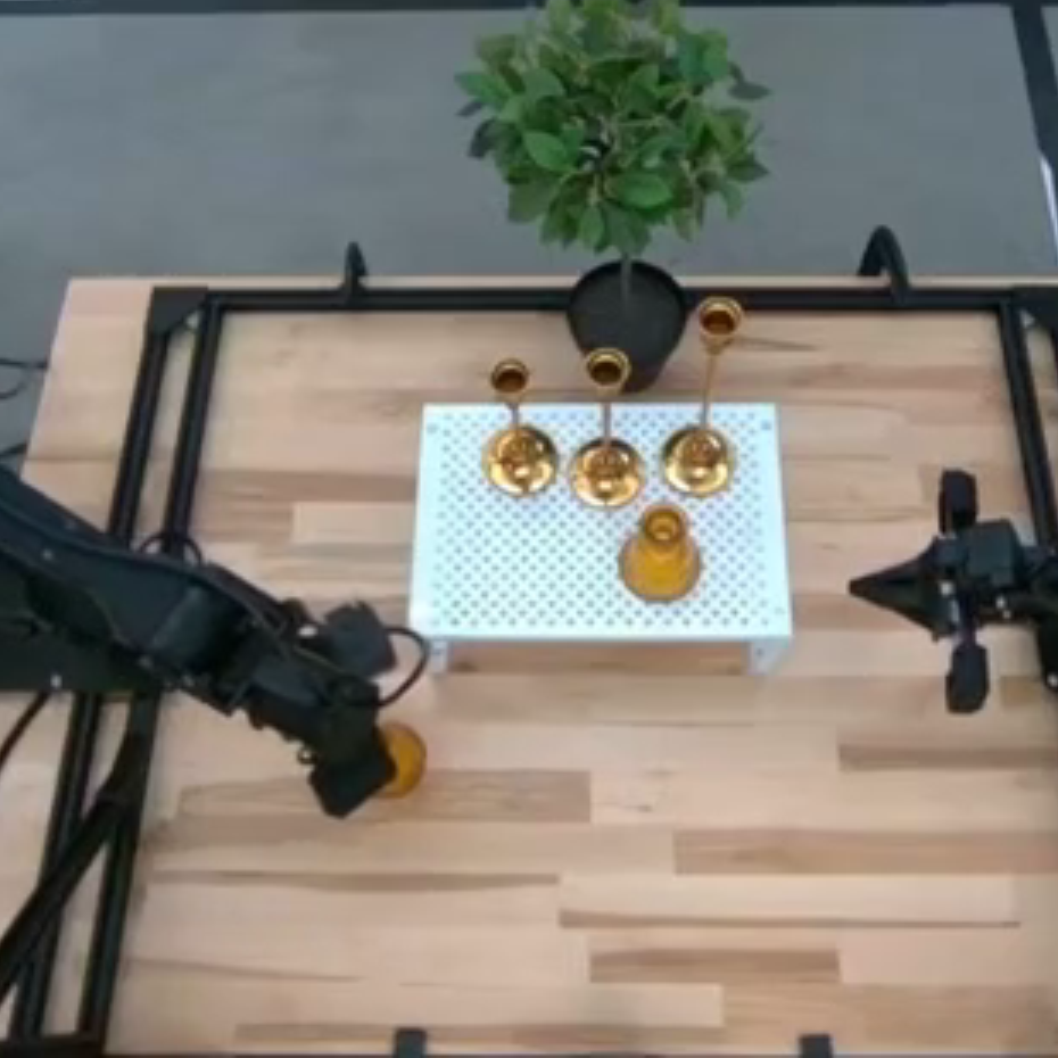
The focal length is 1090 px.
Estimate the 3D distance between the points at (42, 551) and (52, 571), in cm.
1.5
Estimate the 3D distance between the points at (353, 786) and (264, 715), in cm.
11.3
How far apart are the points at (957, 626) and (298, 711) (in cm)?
49.3
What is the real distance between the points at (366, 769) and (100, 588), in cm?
22.2
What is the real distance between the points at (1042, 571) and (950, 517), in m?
0.089
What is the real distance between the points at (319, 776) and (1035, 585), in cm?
55.1
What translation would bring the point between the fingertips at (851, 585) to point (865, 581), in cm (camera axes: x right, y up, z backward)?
0.9, 0.4, 0.8
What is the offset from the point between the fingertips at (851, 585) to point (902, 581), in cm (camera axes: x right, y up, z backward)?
4.0, 0.4, 0.6
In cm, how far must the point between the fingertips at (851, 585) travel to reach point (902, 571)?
4.2
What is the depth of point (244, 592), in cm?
72.4
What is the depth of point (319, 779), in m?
0.781
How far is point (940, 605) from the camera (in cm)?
83.0
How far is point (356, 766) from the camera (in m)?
0.771
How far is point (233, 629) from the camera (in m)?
0.717
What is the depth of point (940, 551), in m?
0.861
